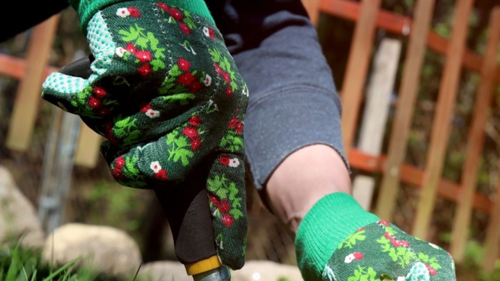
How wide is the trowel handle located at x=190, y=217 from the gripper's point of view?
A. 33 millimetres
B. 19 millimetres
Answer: A
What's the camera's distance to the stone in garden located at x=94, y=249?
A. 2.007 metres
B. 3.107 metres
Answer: A
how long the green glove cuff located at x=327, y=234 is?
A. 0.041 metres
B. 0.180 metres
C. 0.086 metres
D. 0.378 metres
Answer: C
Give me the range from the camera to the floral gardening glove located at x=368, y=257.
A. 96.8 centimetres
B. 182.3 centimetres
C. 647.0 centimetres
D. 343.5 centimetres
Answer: A
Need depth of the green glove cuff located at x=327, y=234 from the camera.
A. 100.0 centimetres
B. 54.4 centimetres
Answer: A
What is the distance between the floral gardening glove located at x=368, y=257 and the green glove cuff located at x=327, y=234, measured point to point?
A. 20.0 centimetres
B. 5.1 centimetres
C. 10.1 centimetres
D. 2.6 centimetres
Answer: B
